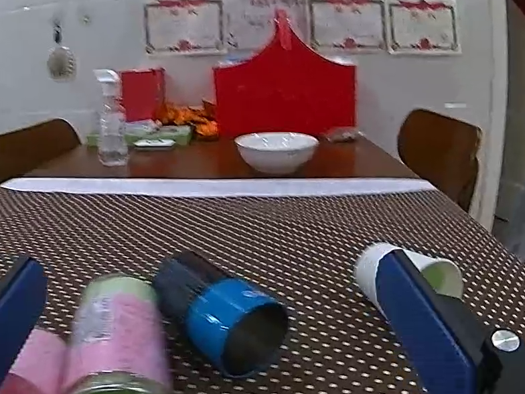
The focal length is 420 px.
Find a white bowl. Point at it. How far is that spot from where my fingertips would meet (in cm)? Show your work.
Where the fingertips would meet: pixel (213, 254), depth ≈ 12.9 cm
White bowl: pixel (270, 152), depth ≈ 79.5 cm
Forward = object depth − fingertip depth = 79.5 − 12.9 = 66.6 cm
Right of the fingertips ≈ 11.4 cm
Down from the fingertips ≈ -1.2 cm
Total distance = √(forward² + right² + down²) = √(66.6² + 11.4² + (-1.2)²) = 67.6 cm
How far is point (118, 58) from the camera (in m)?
1.40
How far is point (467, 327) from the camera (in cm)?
7.1
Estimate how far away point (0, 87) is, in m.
1.47
